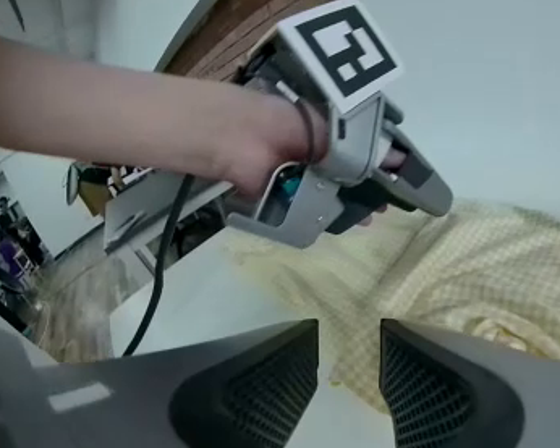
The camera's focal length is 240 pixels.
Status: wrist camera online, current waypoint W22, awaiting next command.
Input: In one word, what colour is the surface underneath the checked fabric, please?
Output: White
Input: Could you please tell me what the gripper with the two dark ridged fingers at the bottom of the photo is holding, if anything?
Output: It doesn't appear to be holding anything, as there is a gap between its fingers.
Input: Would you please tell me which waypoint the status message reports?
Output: Waypoint W22
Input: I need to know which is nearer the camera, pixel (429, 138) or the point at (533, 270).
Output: the point at (533, 270)
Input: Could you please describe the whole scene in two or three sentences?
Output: A person's arm reaches in from the left, with the hand in a grey hand-held device that has a black-and-white square marker on top. Below it, a pale yellow checked fabric lies crumpled on a white surface. A brick section of wall and a cluttered room with a wooden-looking floor are visible in the background.
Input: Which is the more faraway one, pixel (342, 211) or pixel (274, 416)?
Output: pixel (342, 211)
